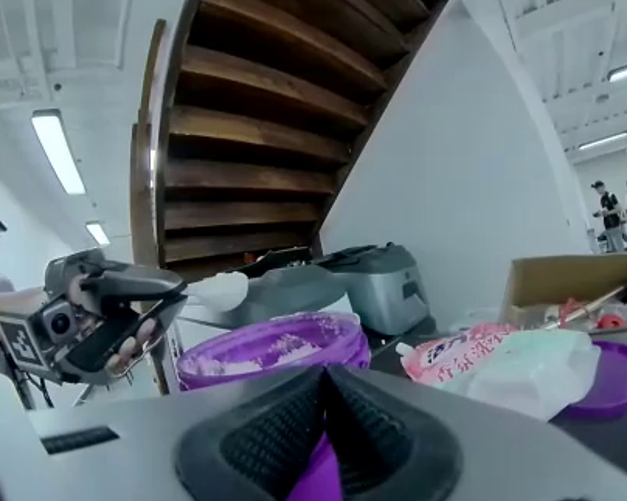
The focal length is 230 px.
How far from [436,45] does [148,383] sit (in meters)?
4.818

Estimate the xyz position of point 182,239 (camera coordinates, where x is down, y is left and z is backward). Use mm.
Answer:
(-72, 882, -1476)

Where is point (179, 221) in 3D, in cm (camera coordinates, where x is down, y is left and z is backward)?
(-17.4, 80.2, -130.2)

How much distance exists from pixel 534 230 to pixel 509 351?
1.133m

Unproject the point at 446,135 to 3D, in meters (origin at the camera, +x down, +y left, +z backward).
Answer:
(-0.665, -0.751, -1.138)

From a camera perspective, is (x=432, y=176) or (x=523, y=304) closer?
(x=523, y=304)

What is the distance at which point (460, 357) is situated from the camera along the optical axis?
0.261 m

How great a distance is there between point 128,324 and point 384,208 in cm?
152.0

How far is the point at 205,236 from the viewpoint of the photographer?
157.8 cm

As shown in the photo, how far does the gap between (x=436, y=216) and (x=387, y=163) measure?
48.4cm

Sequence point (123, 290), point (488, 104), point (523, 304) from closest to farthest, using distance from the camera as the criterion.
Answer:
point (123, 290), point (523, 304), point (488, 104)

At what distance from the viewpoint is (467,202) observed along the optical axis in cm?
111.0

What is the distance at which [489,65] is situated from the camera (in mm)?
879

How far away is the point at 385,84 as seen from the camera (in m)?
1.294

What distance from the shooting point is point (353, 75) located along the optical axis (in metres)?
1.159

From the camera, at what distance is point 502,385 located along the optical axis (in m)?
0.165

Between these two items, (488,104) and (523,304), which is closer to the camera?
(523,304)

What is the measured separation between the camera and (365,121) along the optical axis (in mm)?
1447

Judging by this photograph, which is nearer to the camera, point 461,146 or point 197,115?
point 197,115

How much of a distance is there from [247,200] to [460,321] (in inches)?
58.22

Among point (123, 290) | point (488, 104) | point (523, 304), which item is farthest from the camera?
point (488, 104)

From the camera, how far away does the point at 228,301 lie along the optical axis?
189mm

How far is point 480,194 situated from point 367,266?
0.742 metres
